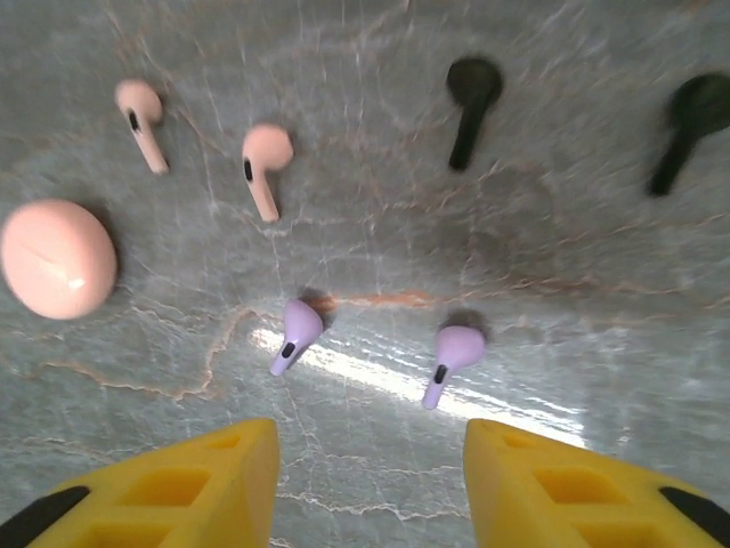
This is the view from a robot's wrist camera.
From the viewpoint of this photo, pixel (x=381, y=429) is 16.6 centimeters away.
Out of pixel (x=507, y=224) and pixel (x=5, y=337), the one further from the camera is pixel (x=5, y=337).
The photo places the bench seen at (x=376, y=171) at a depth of 14.9 centimeters.
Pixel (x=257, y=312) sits 17.2 centimeters from the camera.
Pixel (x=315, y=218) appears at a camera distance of 15.8 centimeters.
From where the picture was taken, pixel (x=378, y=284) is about 15.6 centimeters away.
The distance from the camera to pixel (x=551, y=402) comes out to 14.6 centimeters.
